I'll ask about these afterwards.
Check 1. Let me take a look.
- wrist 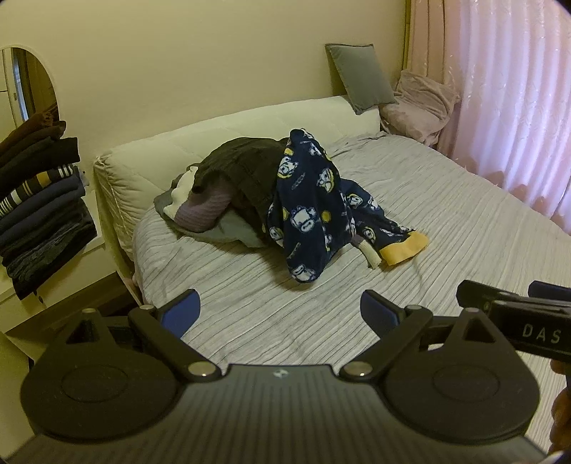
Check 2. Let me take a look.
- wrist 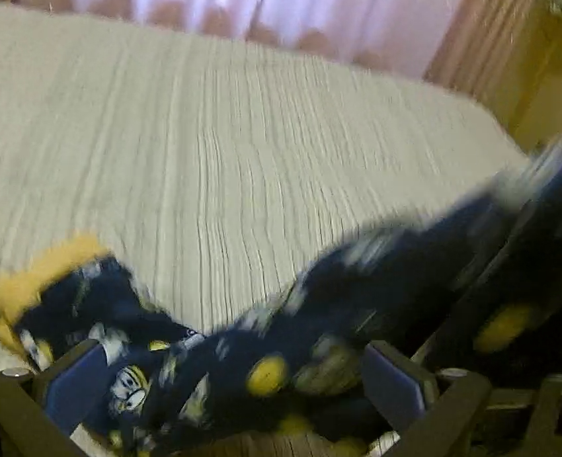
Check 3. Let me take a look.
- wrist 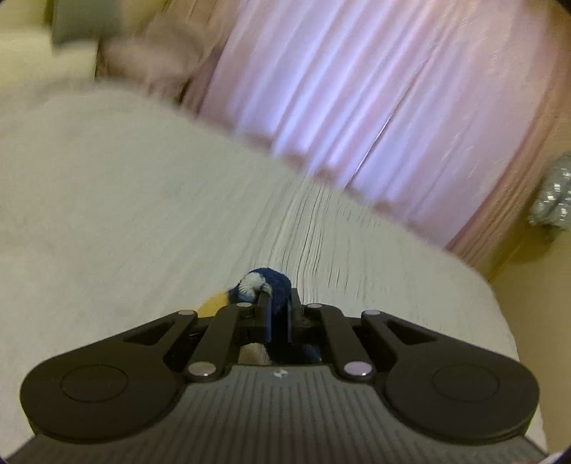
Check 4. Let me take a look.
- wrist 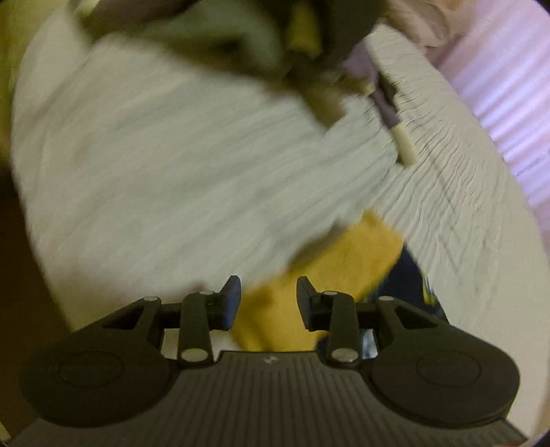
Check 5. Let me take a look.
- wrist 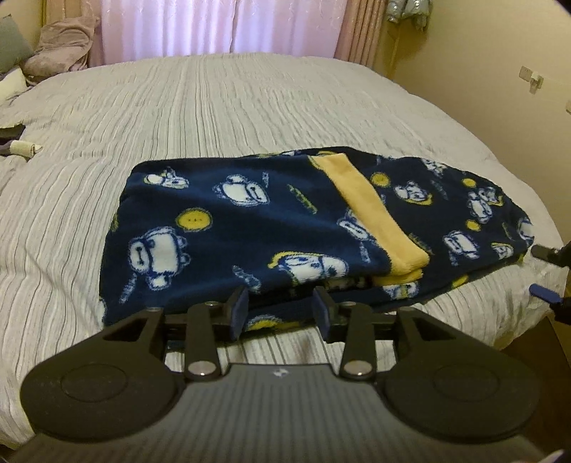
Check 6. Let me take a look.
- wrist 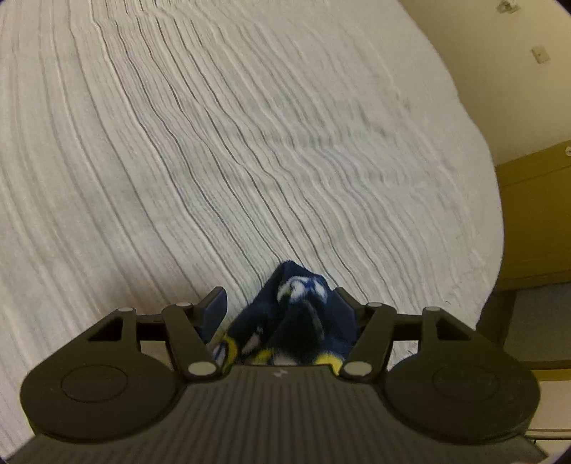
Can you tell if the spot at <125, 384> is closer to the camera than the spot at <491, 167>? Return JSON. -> {"estimate": true}
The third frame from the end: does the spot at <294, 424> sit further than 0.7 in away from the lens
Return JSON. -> {"estimate": true}
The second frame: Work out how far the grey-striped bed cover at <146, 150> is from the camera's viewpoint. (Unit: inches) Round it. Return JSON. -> {"estimate_in": 32}
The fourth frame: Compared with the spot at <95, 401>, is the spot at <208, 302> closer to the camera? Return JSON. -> {"estimate": false}
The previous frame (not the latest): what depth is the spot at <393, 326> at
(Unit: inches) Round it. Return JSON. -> {"estimate_in": 4}
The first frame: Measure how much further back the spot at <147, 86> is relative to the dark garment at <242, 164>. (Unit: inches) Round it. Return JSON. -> {"estimate_in": 8}
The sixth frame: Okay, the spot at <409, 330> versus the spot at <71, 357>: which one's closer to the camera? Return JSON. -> {"estimate": "spot at <71, 357>"}
